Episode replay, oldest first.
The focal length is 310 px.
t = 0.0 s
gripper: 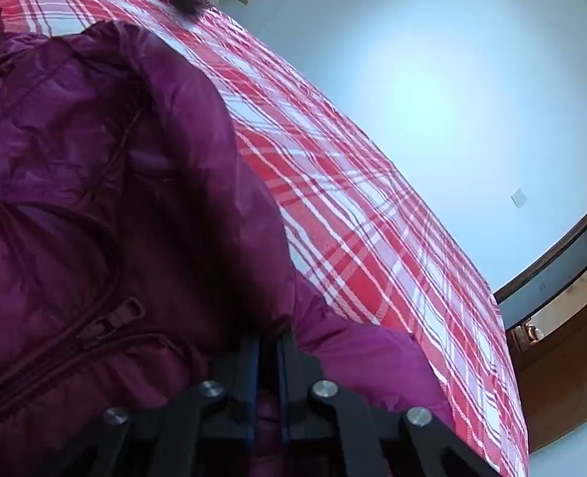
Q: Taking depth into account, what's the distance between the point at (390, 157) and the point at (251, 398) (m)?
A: Approximately 1.85 meters.
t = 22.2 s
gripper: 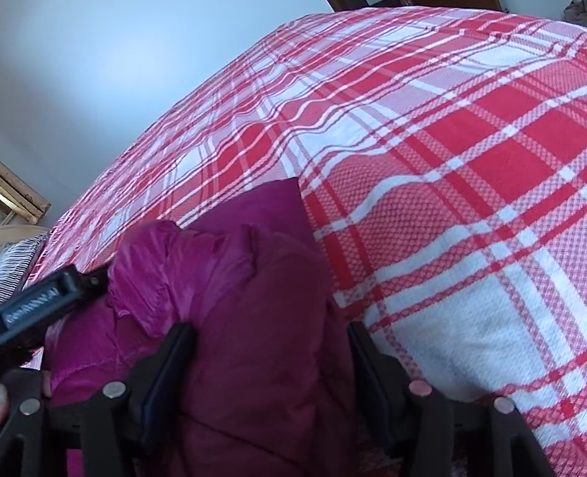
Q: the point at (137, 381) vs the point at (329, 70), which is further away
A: The point at (329, 70) is further.
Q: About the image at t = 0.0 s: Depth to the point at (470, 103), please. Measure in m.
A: 1.46 meters or so.
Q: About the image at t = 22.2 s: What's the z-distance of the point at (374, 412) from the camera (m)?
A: It's 0.07 meters away.
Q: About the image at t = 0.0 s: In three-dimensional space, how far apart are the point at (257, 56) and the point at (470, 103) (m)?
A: Around 1.43 meters.
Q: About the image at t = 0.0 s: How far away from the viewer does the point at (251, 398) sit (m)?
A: It's about 0.07 meters away.
